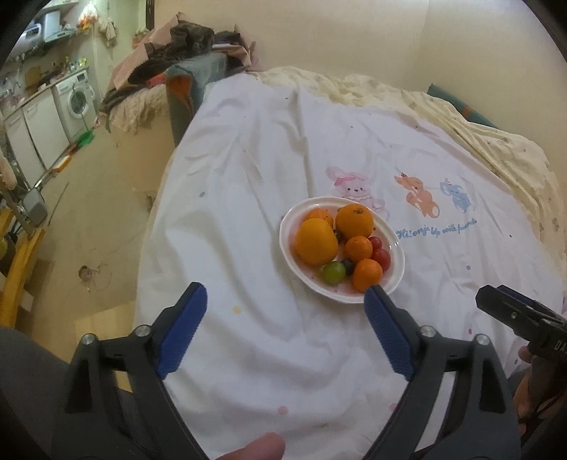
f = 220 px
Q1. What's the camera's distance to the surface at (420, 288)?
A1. 0.279 m

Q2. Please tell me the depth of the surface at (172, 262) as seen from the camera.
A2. 0.253 m

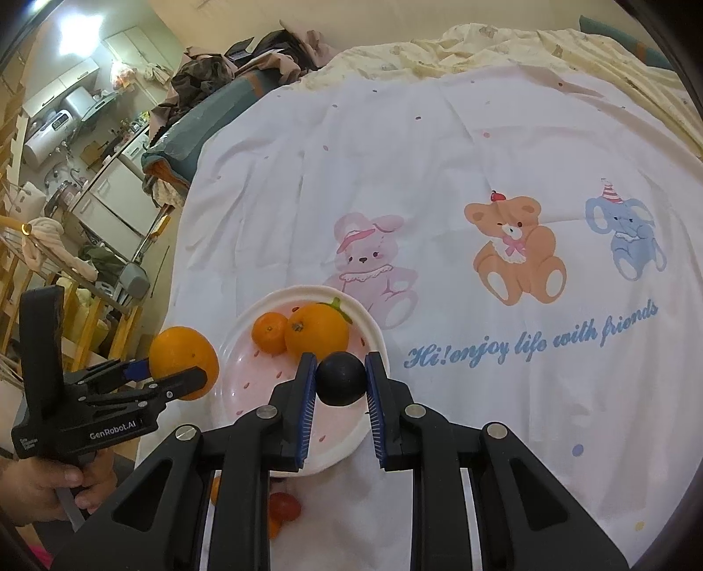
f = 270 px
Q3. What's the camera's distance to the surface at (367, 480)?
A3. 0.185 m

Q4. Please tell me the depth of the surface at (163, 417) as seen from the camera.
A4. 0.272 m

